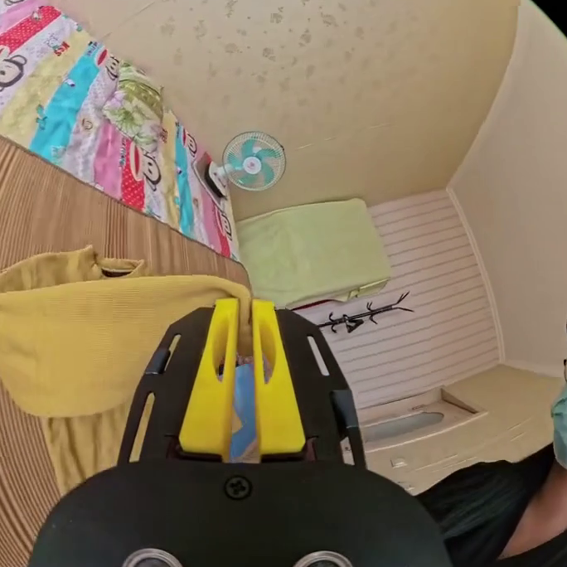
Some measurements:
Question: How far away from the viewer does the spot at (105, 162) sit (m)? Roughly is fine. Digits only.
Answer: 0.52

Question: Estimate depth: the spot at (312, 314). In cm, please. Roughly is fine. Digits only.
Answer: 247

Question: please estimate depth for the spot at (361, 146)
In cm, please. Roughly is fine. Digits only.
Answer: 163

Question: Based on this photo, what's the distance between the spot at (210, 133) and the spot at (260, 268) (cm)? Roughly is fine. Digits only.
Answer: 127

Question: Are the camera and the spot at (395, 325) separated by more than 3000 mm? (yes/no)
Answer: no

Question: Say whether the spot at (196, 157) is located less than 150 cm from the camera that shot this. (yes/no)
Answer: yes

